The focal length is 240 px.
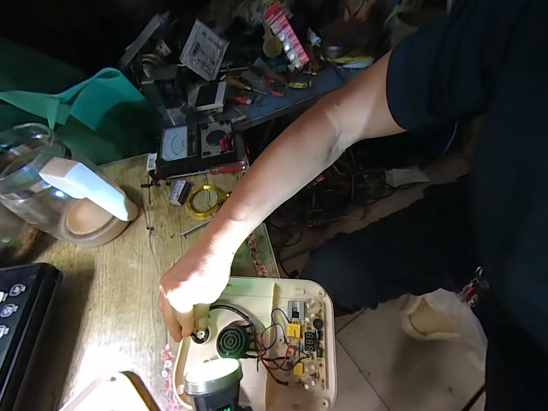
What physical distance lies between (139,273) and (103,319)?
0.083m

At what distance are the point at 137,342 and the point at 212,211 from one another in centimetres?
24.0

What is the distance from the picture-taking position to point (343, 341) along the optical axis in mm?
755

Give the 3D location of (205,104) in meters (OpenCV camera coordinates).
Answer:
(-0.175, -0.260, 0.628)

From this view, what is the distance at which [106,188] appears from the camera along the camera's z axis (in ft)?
1.193

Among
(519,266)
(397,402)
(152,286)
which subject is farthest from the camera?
(397,402)

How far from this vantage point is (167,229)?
0.473m

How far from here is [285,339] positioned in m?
0.350

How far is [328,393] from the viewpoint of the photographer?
317 millimetres

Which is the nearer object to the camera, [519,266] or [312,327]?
[519,266]

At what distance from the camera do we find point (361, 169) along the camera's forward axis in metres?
1.010

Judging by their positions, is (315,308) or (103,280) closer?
(315,308)

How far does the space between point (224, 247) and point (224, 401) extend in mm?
165

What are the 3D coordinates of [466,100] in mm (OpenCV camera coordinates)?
(176, -96, 223)

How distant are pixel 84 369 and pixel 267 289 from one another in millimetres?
282

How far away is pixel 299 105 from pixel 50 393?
2.493ft

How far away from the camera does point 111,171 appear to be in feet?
1.850

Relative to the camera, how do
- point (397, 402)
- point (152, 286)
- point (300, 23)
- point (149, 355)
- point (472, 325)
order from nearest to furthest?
1. point (149, 355)
2. point (152, 286)
3. point (472, 325)
4. point (397, 402)
5. point (300, 23)

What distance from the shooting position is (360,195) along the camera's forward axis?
3.400ft

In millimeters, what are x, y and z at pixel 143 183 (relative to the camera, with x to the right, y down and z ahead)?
(-291, -50, 543)

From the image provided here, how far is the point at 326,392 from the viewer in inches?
12.51

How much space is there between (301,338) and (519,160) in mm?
318
